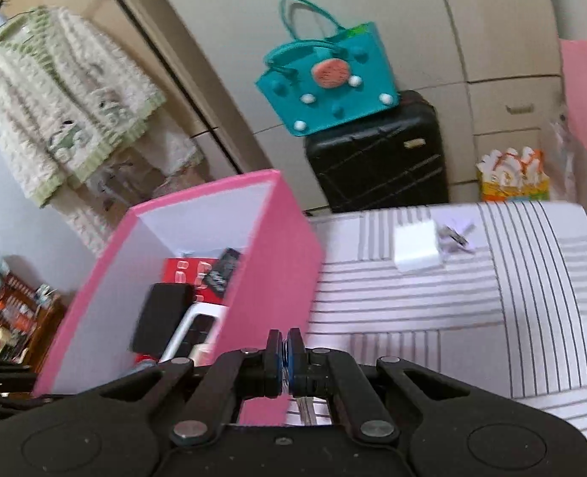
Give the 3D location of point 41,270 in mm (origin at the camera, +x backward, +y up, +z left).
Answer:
(-1136, -122, 1180)

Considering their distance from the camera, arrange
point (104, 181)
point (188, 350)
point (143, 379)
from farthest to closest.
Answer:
point (104, 181)
point (188, 350)
point (143, 379)

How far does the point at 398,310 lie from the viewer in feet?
0.817

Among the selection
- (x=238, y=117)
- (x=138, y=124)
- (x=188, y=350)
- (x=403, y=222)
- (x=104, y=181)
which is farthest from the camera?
(x=104, y=181)

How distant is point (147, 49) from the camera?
890mm

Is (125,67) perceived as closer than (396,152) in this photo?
No

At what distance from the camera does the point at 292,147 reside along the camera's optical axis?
1051 millimetres

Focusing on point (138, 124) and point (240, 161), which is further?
point (240, 161)

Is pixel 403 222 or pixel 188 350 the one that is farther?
pixel 403 222

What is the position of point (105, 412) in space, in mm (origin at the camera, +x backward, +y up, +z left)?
(-52, -37, 40)

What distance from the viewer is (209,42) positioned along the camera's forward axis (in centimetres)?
79.4

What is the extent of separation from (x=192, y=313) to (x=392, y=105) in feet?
2.187

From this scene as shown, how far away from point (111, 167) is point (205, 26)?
0.898m

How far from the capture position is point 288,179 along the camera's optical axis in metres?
1.157

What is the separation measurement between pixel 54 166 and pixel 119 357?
739mm

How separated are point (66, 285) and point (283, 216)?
4.915ft

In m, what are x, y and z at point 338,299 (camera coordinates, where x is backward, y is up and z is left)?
(-0.282, -0.054, -0.041)

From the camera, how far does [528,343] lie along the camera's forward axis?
0.180m

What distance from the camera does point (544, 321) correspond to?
18.4 cm

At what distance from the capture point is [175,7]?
27.80 inches

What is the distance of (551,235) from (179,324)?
0.388 metres

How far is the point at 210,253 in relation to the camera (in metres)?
0.375

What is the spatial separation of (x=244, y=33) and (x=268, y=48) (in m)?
0.085
